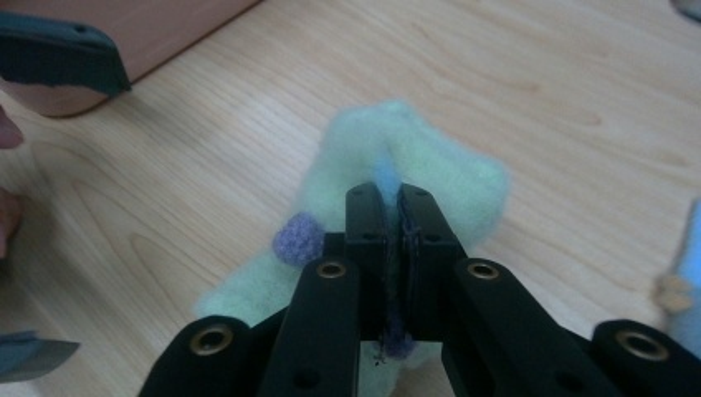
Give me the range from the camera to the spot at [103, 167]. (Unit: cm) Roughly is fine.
~19 centimetres
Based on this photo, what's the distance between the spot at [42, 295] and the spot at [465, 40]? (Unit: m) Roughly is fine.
~0.28 metres
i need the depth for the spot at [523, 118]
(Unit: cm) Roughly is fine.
~22 centimetres
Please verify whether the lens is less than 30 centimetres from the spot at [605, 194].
yes
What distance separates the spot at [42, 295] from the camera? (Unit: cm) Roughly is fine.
~16 centimetres
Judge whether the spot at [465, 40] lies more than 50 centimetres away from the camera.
no
